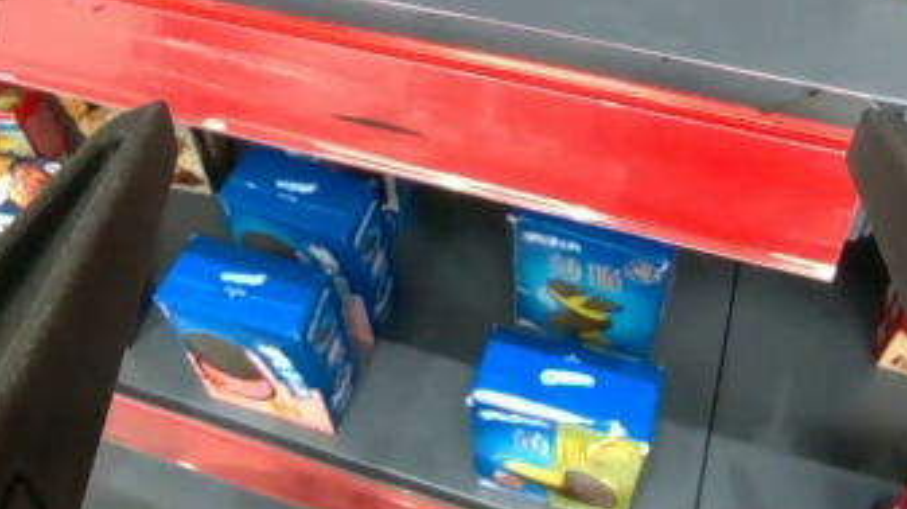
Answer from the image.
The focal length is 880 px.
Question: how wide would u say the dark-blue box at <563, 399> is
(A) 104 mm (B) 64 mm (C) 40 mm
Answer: A

